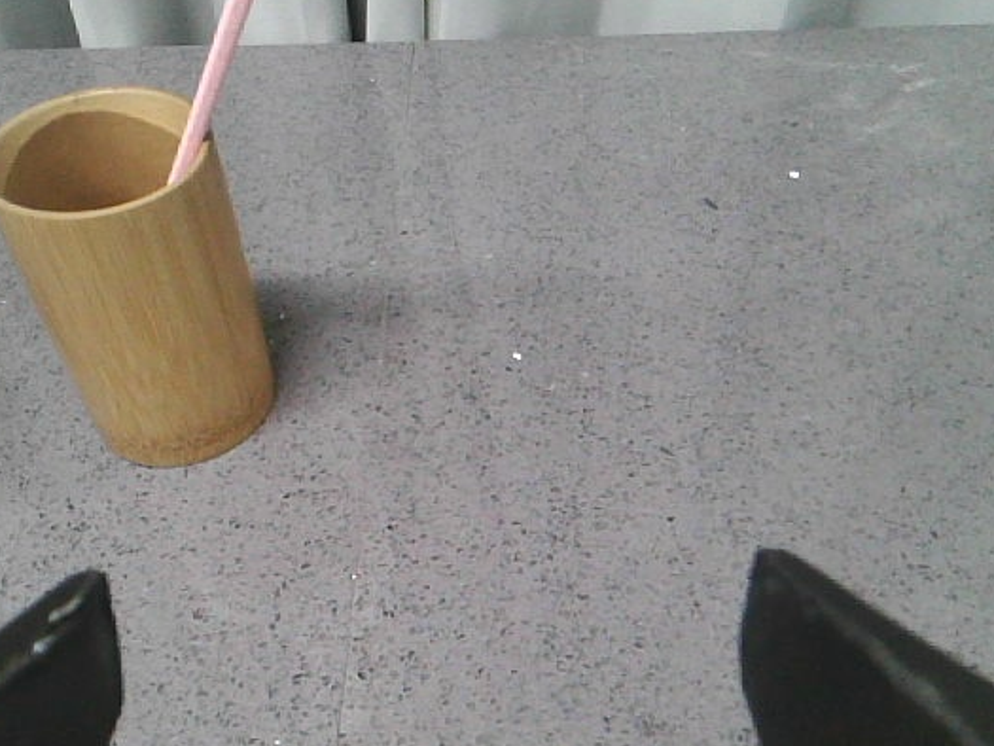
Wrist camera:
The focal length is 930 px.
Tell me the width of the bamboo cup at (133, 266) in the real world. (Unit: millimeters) 75 mm
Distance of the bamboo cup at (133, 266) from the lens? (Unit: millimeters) 307 mm
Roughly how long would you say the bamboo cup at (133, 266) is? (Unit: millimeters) 146 mm
